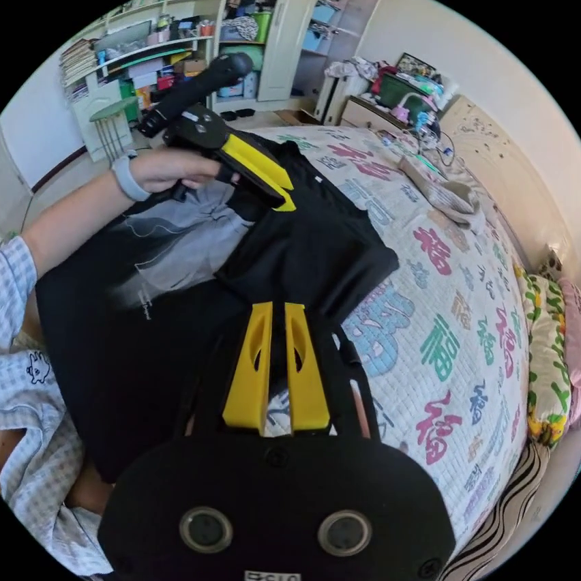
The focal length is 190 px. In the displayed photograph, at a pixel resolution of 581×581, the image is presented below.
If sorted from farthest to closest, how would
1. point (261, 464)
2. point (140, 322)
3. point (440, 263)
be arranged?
point (440, 263)
point (140, 322)
point (261, 464)

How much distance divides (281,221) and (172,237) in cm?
20.3

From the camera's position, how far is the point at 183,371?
0.224 metres

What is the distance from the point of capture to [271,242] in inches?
12.71

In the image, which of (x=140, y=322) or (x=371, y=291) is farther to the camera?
(x=371, y=291)

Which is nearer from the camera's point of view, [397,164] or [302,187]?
[302,187]

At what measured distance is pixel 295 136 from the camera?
1.908 ft

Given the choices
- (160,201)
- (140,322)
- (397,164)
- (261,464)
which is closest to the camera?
(261,464)

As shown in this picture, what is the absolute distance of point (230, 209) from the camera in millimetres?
348

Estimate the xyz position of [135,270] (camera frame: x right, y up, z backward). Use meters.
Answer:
(-0.263, 0.041, -0.262)

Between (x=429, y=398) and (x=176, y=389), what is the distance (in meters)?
0.446

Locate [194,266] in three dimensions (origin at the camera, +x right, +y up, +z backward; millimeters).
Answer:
(-156, 42, -288)

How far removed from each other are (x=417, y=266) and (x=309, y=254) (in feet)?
0.936

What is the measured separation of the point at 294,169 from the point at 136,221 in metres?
0.382

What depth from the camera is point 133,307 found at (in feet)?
0.782

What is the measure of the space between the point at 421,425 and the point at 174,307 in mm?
484

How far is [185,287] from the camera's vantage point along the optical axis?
271 mm

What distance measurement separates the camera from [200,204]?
346 millimetres

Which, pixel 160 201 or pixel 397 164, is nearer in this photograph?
pixel 160 201

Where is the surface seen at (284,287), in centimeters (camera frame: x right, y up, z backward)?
(-1.0, 0.5, -29.6)

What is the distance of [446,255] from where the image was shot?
1.552 ft

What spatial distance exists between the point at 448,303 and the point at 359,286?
0.920ft

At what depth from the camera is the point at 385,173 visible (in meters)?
0.585
